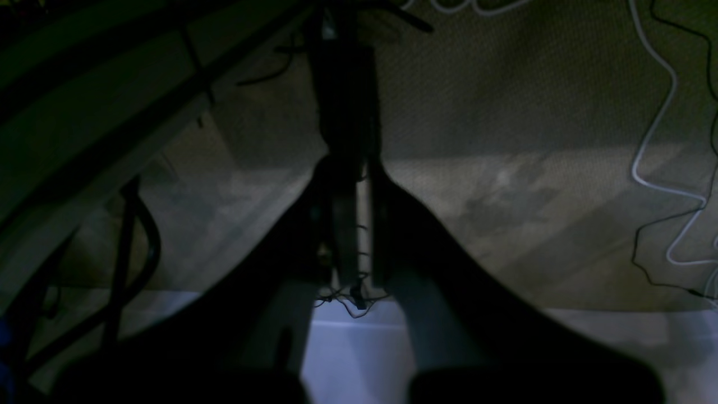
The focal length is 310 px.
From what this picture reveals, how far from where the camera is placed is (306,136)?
2.305 feet

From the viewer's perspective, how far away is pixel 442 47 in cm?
53.7

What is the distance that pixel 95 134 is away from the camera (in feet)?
0.37

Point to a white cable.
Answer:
(644,143)

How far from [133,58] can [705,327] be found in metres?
1.59

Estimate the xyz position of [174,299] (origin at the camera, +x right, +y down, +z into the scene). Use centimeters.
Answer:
(-78.8, 41.4, 129.9)

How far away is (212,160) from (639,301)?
1359 millimetres

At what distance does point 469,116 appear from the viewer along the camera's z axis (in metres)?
0.62

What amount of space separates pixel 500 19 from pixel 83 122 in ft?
1.89

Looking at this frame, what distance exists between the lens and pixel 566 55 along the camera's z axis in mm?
522

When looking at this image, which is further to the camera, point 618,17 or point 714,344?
point 714,344

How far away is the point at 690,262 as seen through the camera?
2.749 feet

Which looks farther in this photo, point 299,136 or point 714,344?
point 714,344

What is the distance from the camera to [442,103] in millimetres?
606

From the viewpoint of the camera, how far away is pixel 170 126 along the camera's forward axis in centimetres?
14.8

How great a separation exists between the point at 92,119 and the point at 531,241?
93.7cm

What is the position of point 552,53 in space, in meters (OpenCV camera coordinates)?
(0.331, -0.255, 0.523)

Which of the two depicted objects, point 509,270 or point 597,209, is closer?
point 597,209
